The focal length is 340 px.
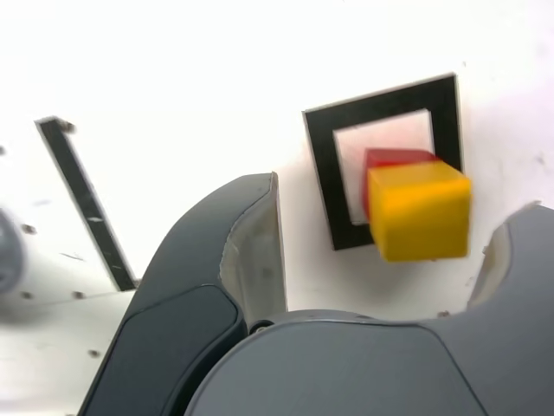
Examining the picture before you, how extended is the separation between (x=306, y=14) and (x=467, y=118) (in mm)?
121

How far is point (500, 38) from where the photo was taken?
0.198m

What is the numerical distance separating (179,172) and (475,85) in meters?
0.205

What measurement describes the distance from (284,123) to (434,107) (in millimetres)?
97

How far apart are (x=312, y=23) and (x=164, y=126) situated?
11.9 centimetres

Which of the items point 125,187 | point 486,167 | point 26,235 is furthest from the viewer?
point 26,235

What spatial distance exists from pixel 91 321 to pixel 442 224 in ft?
0.999

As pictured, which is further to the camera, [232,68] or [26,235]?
[26,235]

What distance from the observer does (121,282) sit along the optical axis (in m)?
0.289

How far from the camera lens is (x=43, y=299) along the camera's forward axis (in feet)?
0.997

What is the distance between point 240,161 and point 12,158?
6.99 inches

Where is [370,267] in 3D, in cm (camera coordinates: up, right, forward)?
(-4.5, 7.4, 26.0)

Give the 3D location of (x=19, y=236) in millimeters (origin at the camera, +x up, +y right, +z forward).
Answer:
(-23, -214, 281)

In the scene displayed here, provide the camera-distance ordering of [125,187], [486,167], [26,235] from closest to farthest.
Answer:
[486,167]
[125,187]
[26,235]

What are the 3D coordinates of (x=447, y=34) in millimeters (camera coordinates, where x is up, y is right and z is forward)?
(104, 103, 200)

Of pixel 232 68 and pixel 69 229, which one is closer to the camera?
pixel 232 68

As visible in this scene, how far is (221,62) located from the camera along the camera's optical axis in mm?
218

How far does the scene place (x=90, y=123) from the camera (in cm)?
24.1

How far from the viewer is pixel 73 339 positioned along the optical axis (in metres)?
0.318

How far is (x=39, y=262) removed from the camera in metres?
0.289

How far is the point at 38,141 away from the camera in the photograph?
25.0cm

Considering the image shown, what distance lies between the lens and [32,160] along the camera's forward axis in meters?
0.256
